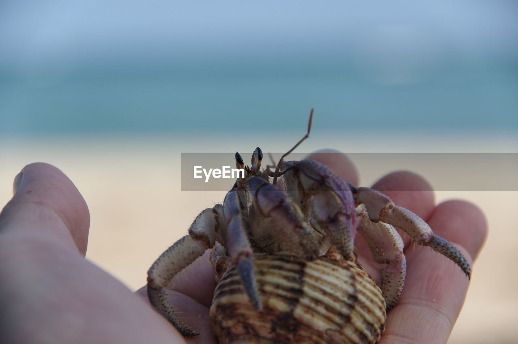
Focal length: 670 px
Q1. How much is the distance from the hermit crab at column 297, row 256 to the crab shell at column 300, row 303?
A1. approximately 13 mm

Q2. Check: the crab shell nearer than 70 mm to camera? Yes or no?
A2. no

Q3. Say whether the hermit crab sits closer to the lens than pixel column 434, row 281 does. Yes or no?
A3. yes

Q4. Let me know the depth of pixel column 345, row 288.
A4. approximately 173 mm

Q5. Between pixel column 194, row 247 and pixel column 202, row 273, what's closest to the camera?
A5. pixel column 194, row 247

Q6. What is the distance between pixel column 434, row 281 and pixel column 202, row 273, measured point to point?
A6. approximately 76 mm

